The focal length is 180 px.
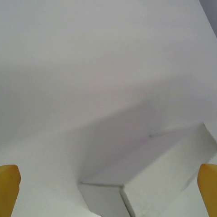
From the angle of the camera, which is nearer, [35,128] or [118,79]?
[35,128]

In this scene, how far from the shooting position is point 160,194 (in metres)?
0.16

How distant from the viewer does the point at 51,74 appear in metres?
0.25

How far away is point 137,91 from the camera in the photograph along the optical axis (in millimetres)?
333

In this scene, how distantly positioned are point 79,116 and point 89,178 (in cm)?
8.6

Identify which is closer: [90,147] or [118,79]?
[90,147]

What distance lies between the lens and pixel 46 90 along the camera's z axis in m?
0.24

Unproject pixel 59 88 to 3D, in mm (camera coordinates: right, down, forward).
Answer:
(-70, -28, 252)

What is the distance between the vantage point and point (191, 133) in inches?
8.60

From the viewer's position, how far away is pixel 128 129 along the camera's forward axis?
0.29 metres

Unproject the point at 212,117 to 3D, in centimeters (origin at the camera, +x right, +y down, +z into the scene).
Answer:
(25.3, 2.2, 43.6)

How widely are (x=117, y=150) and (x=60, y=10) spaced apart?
0.25m

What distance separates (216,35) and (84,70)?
569mm

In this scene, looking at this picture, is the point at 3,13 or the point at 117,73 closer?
the point at 3,13

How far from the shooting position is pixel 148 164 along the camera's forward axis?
17.4cm

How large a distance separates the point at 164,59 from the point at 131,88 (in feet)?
0.46

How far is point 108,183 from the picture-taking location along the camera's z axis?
0.17 meters
